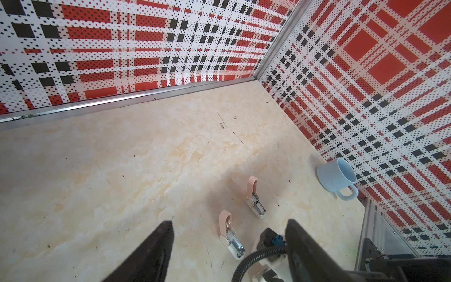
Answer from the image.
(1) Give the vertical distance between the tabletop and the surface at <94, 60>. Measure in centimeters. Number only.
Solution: 7
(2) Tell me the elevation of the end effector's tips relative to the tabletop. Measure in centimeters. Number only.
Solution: 27
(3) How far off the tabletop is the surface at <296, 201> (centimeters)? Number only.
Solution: 0
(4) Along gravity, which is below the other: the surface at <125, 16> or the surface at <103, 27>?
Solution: surface at <103, 27>
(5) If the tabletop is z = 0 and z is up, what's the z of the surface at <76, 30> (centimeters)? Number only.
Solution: 14
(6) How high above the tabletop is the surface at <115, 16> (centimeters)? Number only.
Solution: 17
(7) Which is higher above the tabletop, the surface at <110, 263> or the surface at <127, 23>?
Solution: surface at <127, 23>
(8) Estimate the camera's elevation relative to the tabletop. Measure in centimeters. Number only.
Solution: 37
